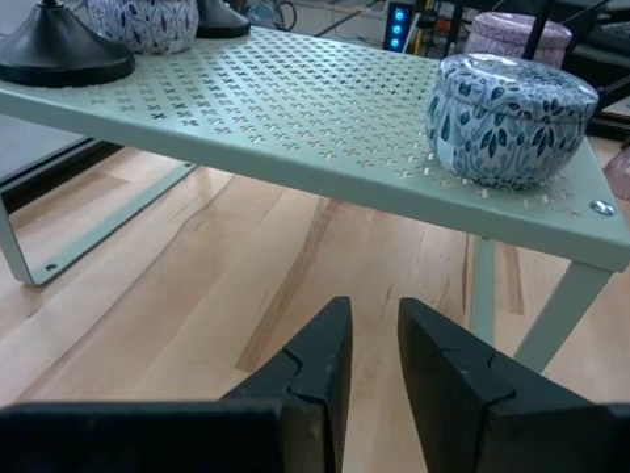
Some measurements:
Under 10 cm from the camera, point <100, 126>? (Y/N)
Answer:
N.
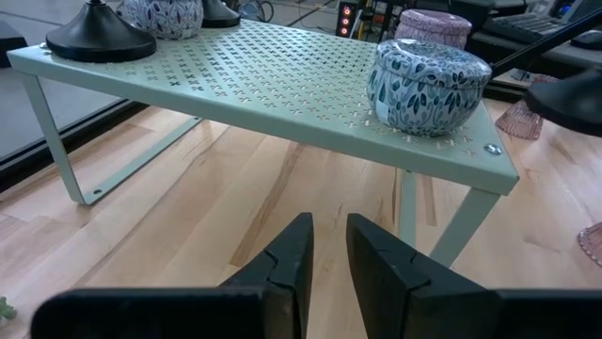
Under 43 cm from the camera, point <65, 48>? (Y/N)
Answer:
Y.
